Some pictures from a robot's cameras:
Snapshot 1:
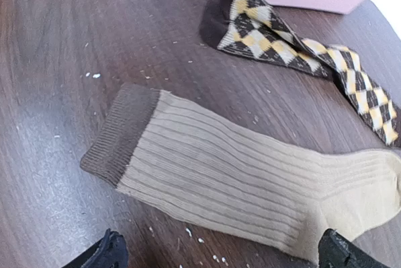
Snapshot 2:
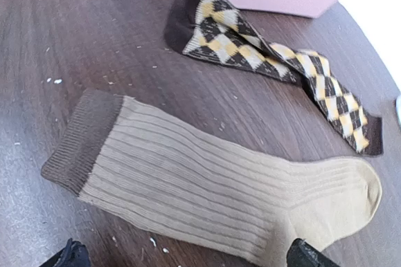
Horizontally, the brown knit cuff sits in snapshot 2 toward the left.
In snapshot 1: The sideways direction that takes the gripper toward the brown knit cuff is left.
